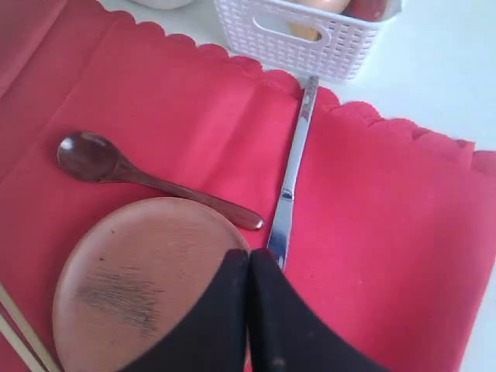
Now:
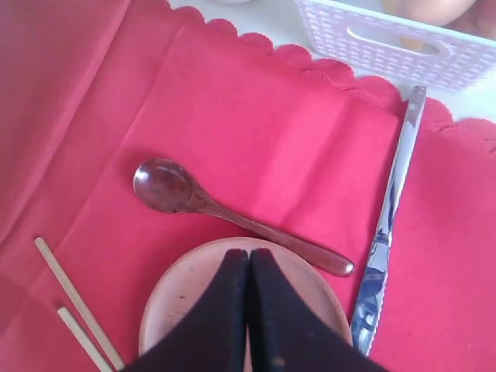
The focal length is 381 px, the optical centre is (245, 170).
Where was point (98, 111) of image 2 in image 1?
[26, 94]
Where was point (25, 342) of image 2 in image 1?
out of view
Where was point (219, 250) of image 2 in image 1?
[142, 212]
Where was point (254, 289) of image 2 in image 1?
on the gripper
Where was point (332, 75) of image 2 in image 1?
[245, 68]
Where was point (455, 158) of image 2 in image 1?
[341, 131]
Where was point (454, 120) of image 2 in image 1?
[340, 103]
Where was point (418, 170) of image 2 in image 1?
[314, 141]
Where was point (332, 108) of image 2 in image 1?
[245, 93]
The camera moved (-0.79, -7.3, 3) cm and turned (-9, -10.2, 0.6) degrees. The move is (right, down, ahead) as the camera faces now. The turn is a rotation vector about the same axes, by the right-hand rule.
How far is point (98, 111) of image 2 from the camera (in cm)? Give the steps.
Match in image 1: (26, 94)
Lens distortion: small
Without the rotation = (26, 94) rotated by (9, 10.2, -0.6) degrees = (101, 40)
Disparity in y = 40 - 111 = -71 px
Pixels from centre = 40 - 170 = -130 px
Depth = (focal length * move down - pixels from centre * move ahead) / disparity = (381 * (-7.3) - (-130) * 3) / (-71) = (-2781.3 - (-390)) / (-71) = -2391.3 / (-71) = 33.7 cm
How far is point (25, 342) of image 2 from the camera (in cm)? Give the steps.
Match in image 1: out of view, so can't triangulate
Depth by eye ~ 31.6 cm
